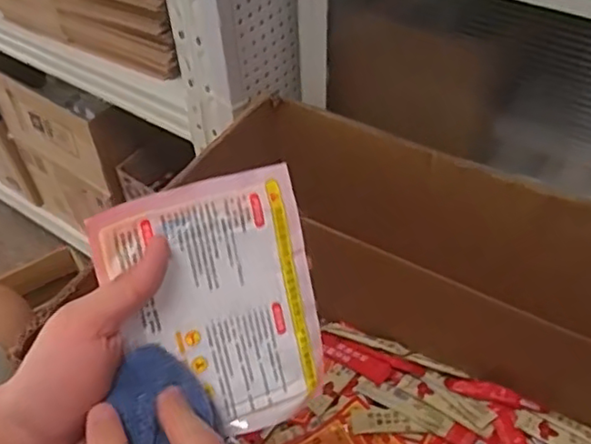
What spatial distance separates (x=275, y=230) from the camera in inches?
13.64

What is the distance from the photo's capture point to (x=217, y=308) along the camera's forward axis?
349mm

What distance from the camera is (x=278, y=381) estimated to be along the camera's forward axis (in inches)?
14.32

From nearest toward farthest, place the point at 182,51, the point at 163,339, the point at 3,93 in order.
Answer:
the point at 163,339, the point at 182,51, the point at 3,93

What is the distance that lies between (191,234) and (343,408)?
573 millimetres

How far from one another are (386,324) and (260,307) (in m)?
0.632

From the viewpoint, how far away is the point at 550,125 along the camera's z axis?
0.735 meters

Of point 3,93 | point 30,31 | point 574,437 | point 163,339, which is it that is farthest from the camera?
point 3,93

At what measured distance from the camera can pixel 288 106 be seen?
27.36 inches

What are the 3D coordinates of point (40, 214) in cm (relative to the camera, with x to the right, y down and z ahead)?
(-56.3, -1.7, 138.7)

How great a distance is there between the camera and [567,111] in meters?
0.710

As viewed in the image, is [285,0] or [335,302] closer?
[285,0]

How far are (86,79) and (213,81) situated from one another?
0.962ft

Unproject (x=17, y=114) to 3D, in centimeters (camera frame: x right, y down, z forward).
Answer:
(-48.8, -18.9, 110.5)

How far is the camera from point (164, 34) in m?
0.736

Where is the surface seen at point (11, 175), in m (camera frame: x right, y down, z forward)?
(-0.612, -0.101, 1.355)

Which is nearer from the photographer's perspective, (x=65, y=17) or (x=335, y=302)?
(x=65, y=17)

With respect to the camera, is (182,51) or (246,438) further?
(246,438)

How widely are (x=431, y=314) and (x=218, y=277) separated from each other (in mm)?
647

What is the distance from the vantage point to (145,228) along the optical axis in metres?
0.326

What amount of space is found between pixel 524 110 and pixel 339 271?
0.362 metres

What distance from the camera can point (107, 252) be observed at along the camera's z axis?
12.45 inches

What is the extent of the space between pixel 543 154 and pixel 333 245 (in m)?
0.332
